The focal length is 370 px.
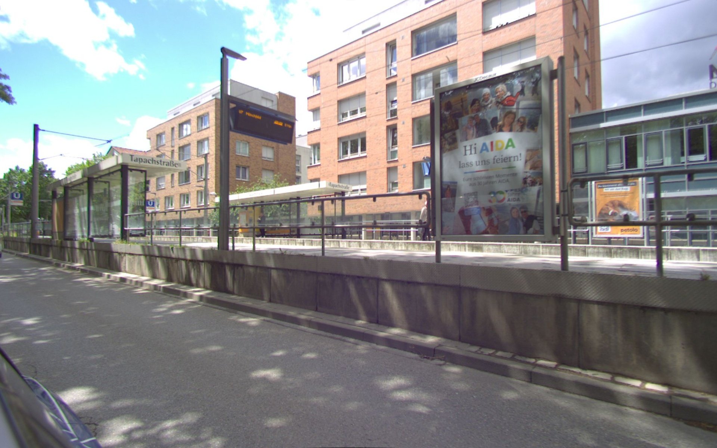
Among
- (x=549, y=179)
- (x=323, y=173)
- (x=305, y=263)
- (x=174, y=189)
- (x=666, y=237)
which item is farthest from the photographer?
(x=174, y=189)

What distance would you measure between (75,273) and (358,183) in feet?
58.3

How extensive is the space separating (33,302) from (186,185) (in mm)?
38984

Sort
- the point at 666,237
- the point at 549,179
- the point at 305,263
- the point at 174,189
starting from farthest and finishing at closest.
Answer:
the point at 174,189 > the point at 305,263 > the point at 549,179 > the point at 666,237

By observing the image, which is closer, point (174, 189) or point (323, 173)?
point (323, 173)

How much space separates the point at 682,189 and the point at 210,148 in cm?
4203

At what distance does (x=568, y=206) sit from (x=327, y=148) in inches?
1019

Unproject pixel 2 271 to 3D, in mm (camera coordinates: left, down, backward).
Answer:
(13176, 1781, -13996)

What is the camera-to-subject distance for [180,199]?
44971 millimetres

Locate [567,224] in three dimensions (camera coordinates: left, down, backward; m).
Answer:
(-2.15, 0.02, -3.75)

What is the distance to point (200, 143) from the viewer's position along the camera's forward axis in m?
42.4

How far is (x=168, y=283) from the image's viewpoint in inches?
362

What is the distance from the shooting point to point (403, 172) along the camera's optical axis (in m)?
24.1

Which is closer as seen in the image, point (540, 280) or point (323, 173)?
point (540, 280)

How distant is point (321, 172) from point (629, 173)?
26329 mm

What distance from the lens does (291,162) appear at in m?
47.3

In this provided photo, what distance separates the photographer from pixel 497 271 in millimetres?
3993

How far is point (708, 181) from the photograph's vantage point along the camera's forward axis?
2.98 meters

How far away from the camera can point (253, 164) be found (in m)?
43.2

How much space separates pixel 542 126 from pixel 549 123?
0.30ft

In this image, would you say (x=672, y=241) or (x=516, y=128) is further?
(x=516, y=128)

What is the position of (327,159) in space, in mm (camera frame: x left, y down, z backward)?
(1928, -4711, -28619)

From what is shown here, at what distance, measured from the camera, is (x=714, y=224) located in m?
2.96
